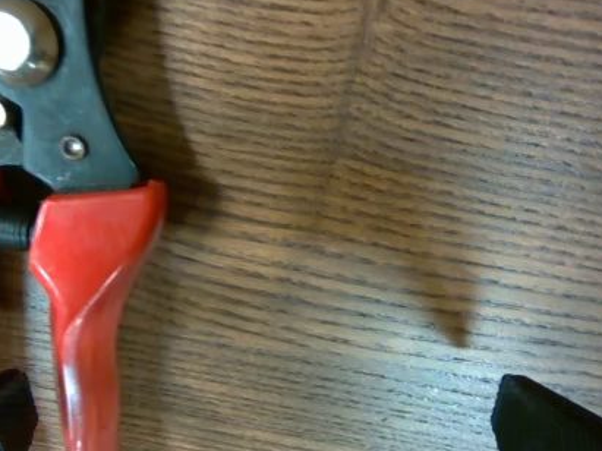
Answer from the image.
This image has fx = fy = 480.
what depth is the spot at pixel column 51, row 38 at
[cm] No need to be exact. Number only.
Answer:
7
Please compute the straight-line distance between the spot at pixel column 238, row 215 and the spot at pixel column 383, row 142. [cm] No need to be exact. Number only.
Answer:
3
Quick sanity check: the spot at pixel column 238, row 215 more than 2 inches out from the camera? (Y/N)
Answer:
Y
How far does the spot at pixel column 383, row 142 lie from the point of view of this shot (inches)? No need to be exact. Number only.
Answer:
4
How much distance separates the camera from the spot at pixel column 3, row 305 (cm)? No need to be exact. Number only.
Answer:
11
